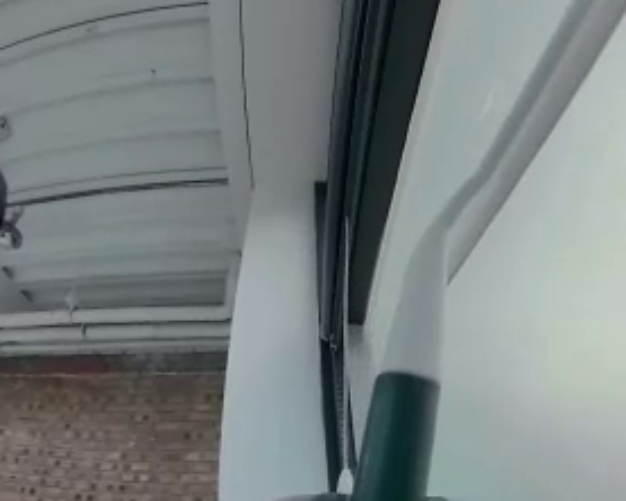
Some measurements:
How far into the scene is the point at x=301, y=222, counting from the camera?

49.4 inches

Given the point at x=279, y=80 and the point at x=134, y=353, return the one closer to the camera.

the point at x=279, y=80

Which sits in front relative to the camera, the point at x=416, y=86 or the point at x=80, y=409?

the point at x=416, y=86

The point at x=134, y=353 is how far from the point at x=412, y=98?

86.7 inches

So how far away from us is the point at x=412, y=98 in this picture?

18.8 inches

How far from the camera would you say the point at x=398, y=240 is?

23.0 inches

